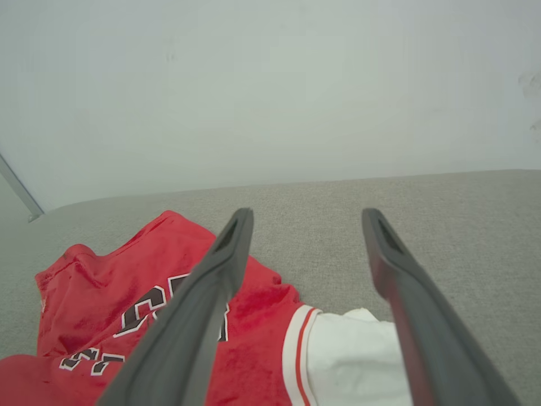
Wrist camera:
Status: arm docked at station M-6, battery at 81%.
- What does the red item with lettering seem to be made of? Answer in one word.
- Fabric
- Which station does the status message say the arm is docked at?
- The arm is docked at station M-6.
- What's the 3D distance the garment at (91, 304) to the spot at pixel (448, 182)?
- 51.4 cm.
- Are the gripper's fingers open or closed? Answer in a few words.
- Open, with a gap between
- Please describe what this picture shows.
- Two dark gripper fingers reach over a red piece of clothing with black and white lettering and some white cloth, lying on a grey surface in front of a pale wall.
